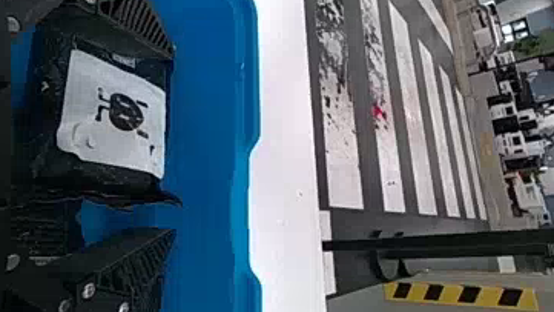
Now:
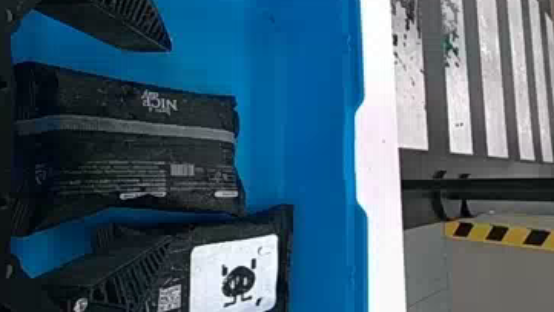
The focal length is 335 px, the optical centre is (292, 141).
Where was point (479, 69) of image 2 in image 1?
[405, 133]
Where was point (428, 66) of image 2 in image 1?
[360, 128]
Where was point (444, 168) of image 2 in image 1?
[379, 227]
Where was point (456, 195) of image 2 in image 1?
[392, 255]
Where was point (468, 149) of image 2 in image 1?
[401, 207]
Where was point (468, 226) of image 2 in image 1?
[407, 287]
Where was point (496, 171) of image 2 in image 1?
[427, 228]
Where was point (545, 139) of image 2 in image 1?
[467, 197]
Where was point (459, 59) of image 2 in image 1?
[387, 122]
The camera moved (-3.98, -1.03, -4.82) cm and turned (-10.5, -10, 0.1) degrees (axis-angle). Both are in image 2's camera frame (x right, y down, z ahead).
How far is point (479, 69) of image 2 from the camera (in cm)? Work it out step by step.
Same point in image 1: (405, 133)
Lens distortion: small
Without the rotation = (405, 133) rotated by (10.5, 10, -0.1) degrees = (479, 67)
Shift in y = 67 - 69 = -2 px, too small to triangulate
Depth by eye ≈ 277.0 cm
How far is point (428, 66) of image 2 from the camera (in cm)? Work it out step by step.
Same point in image 1: (360, 128)
Lens distortion: small
Without the rotation = (360, 128) rotated by (10.5, 10, -0.1) degrees = (426, 63)
Shift in y = 63 - 66 = -3 px, too small to triangulate
Depth by eye ≈ 215.4 cm
